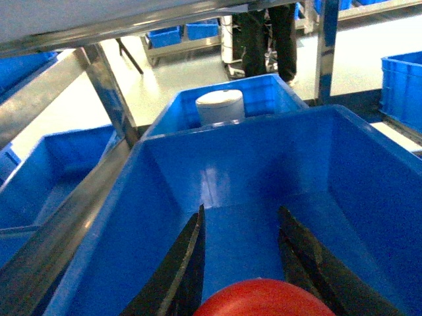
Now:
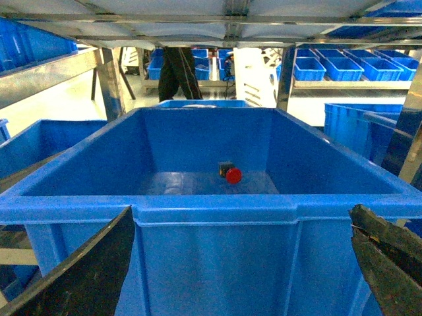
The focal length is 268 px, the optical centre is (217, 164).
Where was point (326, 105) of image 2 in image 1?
[383, 60]
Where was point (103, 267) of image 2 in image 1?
on the gripper
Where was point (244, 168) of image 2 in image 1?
[299, 191]
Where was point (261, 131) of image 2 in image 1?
[318, 140]
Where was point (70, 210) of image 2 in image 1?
out of view
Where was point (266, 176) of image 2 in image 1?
[331, 202]
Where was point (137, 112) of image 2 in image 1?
[143, 150]
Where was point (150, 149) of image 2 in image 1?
[170, 187]
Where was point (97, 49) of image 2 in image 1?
[78, 49]
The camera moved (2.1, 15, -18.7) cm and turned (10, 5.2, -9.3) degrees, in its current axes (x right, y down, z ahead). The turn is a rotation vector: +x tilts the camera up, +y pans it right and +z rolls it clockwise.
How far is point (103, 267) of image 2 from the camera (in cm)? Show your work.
In image 1: it moves with the camera, so can't triangulate
Estimated depth ≈ 7.8 cm
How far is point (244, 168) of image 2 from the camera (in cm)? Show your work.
In image 1: (299, 191)
Lens distortion: small
Corrected for the turn = (299, 191) rotated by (-10, -5.2, 9.3) degrees = (266, 250)
Shift in y = 250 - 168 = 82 px
Pixels from centre = 250 - 164 = 86 px
Depth = (focal length * move down - pixels from centre * move ahead) / shift = (268 * 15 - 86 * (-18.7)) / 82 = (4020 - (-1608.2)) / 82 = 5628.2 / 82 = 68.6 cm
